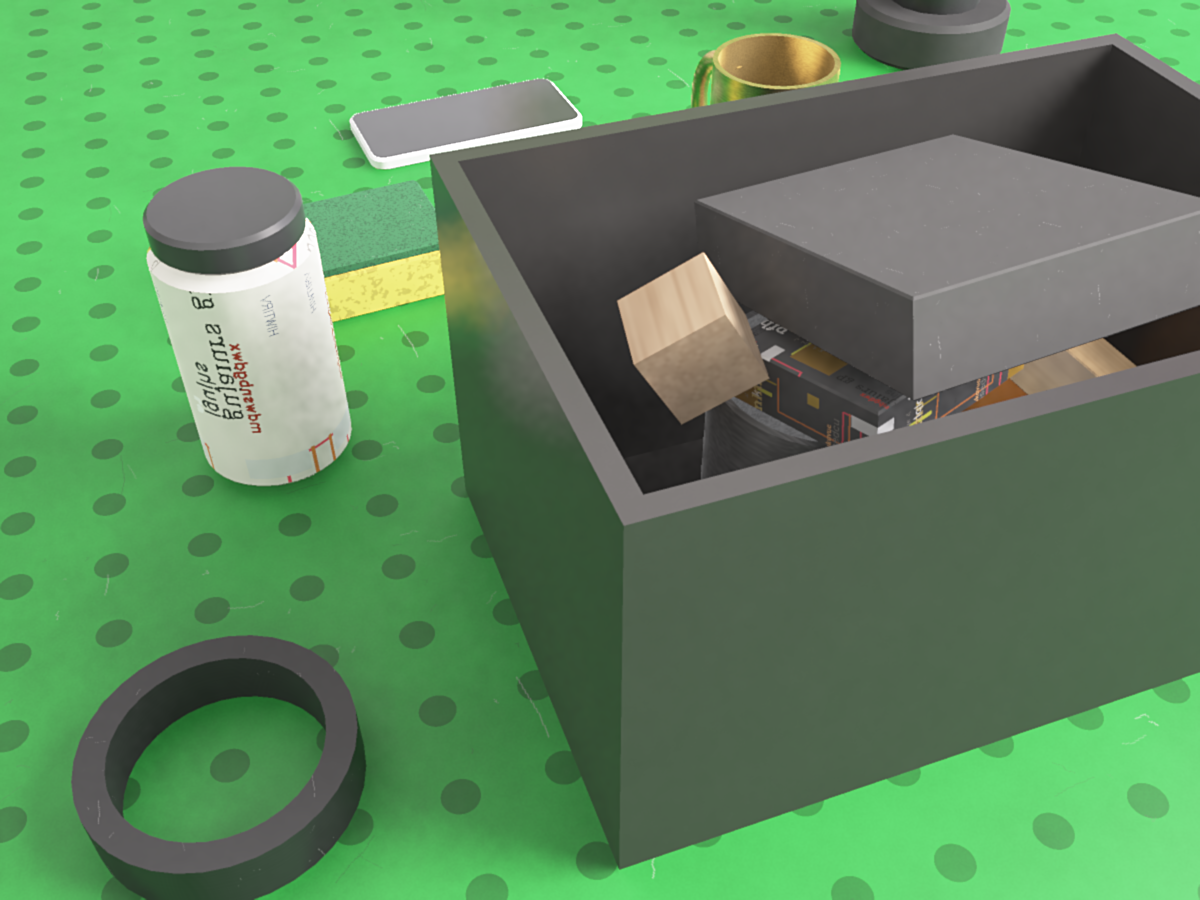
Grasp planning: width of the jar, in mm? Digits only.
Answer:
66
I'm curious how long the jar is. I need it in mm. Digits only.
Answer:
140
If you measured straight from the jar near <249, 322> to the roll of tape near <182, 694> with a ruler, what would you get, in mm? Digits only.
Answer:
148
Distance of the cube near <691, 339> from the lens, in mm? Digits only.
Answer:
399
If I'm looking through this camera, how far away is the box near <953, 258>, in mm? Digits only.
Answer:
371
